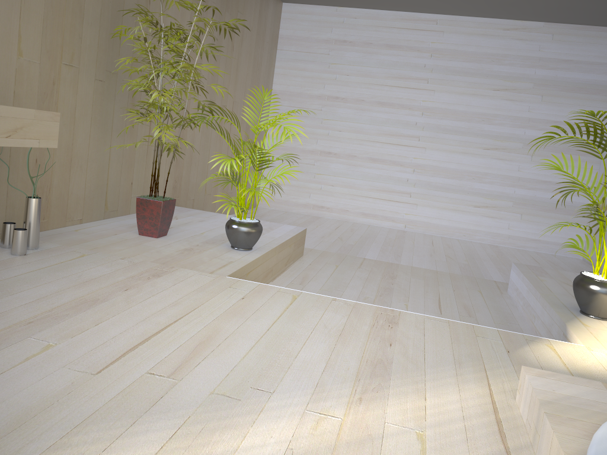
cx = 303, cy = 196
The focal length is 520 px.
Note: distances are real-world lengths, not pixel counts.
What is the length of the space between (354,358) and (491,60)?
6.10 m

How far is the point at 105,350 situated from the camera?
179 cm

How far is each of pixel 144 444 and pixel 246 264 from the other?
6.39 ft

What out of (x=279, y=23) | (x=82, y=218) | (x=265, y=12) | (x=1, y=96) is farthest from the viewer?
(x=279, y=23)

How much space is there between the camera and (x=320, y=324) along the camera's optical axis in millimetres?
2317

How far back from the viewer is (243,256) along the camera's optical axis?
342 centimetres

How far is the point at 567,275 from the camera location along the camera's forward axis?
4.24m

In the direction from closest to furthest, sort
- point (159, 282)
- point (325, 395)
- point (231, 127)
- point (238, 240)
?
point (325, 395) → point (159, 282) → point (238, 240) → point (231, 127)

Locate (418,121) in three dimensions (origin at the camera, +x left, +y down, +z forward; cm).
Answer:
(-160, -104, 733)

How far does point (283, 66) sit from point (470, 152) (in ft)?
9.67

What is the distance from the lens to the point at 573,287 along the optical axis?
10.2ft

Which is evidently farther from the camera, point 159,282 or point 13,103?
point 13,103

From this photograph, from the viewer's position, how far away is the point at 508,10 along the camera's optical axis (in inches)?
259

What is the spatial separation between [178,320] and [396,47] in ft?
19.9

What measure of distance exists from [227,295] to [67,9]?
214 cm

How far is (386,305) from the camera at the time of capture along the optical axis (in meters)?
3.66

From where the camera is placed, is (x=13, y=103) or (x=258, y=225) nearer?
(x=13, y=103)

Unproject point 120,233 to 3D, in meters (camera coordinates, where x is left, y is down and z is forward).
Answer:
(1.27, 0.26, 3.64)

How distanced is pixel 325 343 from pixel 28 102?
7.53ft

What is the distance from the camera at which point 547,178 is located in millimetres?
7014

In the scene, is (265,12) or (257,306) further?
(265,12)

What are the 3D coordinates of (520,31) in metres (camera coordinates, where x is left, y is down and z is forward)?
(-2.88, -2.18, 6.96)

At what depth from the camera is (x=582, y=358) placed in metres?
2.33
